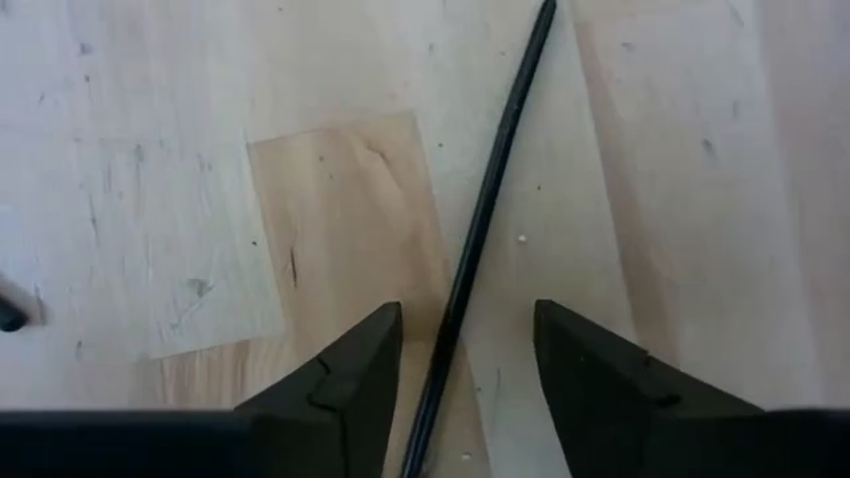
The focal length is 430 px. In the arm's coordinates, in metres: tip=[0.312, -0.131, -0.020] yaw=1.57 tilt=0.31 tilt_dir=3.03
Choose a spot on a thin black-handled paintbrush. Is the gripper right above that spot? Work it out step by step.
Thin black-handled paintbrush: at (485, 226)
Going straight down, the gripper lands at: (468, 317)
Error right in the image ≈ 0.003 m
Error up in the image ≈ 0.024 m
Image right, in the arm's axes = (cos(yaw), sin(yaw)) = (cos(1.57), sin(1.57)) = (0.001, 1.000)
Image up, in the arm's axes = (-sin(yaw), cos(yaw)) = (-1.000, 0.001)
Move = error right × image right + error up × image up = 0.003 × (0.001, 1.000) + 0.024 × (-1.000, 0.001) = (-0.024, 0.003) m
New position = tip + move = (0.312, -0.131) + (-0.024, 0.003) = (0.288, -0.128) m
Distance to move = √((-0.024)² + 0.003²) = 0.024 m
Lined up (within 0.02 m)? 0.024 ≥ 0.02, so no
